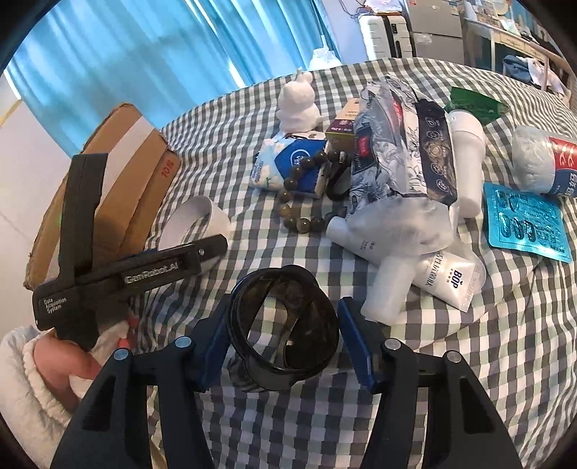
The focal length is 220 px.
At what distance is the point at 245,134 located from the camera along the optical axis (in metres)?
0.276

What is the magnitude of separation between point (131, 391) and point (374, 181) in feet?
0.516

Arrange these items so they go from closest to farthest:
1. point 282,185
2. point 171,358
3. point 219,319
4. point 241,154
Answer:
1. point 171,358
2. point 219,319
3. point 282,185
4. point 241,154

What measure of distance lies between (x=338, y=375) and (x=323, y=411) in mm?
27

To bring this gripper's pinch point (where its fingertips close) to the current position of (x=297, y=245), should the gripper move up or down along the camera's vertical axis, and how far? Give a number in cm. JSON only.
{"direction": "up", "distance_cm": 3.3}

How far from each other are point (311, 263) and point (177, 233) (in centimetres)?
16.0

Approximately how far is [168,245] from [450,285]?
0.852 feet

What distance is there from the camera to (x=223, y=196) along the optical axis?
23.8 cm

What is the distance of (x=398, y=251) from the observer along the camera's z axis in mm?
116

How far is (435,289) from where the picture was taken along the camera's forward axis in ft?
0.368

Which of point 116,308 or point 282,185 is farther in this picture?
point 282,185

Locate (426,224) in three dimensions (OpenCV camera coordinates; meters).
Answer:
(0.073, -0.009, 0.101)

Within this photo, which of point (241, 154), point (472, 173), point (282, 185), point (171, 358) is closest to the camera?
point (171, 358)

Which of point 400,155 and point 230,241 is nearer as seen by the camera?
point 400,155

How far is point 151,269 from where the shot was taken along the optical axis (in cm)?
11.6

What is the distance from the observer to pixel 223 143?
0.945 feet

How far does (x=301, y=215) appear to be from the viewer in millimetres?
187

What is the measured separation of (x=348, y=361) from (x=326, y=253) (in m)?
0.079

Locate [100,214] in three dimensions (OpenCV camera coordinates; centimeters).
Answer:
(-21.4, -3.2, 18.5)

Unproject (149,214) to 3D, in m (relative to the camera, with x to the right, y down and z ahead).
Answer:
(-0.193, -0.038, 0.263)

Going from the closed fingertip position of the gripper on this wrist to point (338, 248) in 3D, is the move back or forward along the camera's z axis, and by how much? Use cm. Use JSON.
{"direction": "forward", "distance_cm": 3.2}

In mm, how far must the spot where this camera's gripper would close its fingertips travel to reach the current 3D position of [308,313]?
15

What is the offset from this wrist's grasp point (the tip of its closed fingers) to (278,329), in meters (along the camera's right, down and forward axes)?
(-0.008, 0.025, 0.019)

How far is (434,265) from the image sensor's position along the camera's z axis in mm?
115

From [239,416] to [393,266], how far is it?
152 millimetres

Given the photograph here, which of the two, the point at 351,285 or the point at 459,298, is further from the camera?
the point at 351,285

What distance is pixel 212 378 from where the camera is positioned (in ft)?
0.223
